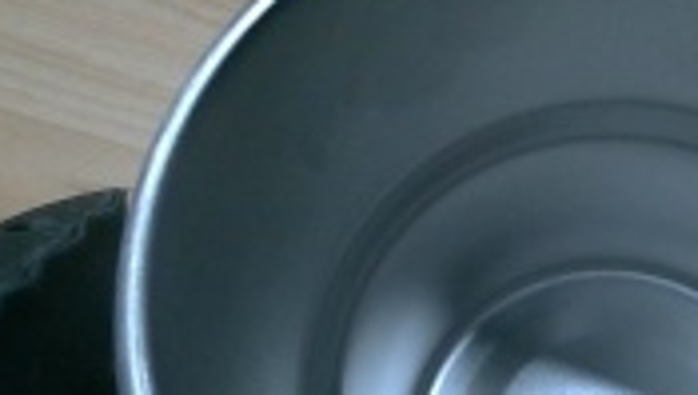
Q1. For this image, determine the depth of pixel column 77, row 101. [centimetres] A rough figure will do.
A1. 20 cm

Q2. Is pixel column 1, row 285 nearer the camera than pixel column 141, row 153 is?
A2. yes

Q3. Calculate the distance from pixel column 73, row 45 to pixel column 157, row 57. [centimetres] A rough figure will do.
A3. 2 cm

